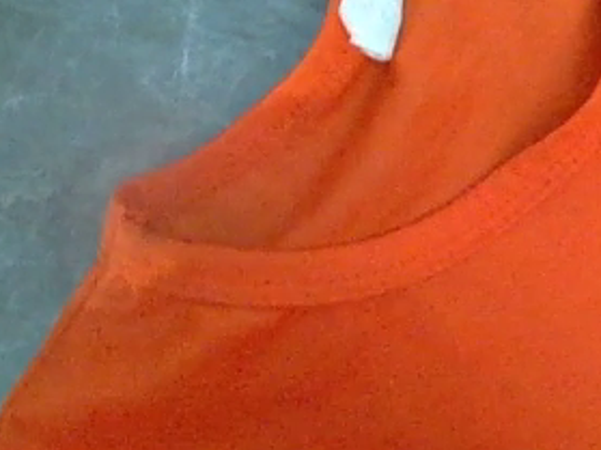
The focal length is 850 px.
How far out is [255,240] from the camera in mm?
225

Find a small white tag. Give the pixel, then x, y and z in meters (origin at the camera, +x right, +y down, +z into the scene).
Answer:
(373,5), at (0.019, -0.057, 0.218)

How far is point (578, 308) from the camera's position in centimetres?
22.8

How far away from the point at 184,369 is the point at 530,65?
12.2 centimetres

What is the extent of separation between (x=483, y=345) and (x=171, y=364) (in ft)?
0.271

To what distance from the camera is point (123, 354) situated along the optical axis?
22.4 centimetres

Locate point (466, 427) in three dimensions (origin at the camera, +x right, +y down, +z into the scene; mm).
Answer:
(46, 56, 230)

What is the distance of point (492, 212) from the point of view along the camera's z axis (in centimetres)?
22.6

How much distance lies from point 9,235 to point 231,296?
5.8 cm

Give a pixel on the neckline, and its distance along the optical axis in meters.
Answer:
(464, 177), 0.226 meters

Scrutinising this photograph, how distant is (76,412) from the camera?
0.223 m

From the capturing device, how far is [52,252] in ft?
0.748

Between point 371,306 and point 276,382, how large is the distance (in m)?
0.032

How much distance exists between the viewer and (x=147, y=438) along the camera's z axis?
226 millimetres

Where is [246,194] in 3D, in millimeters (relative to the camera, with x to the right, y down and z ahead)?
(-13, -8, 225)

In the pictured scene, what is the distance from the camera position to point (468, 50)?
0.224 metres
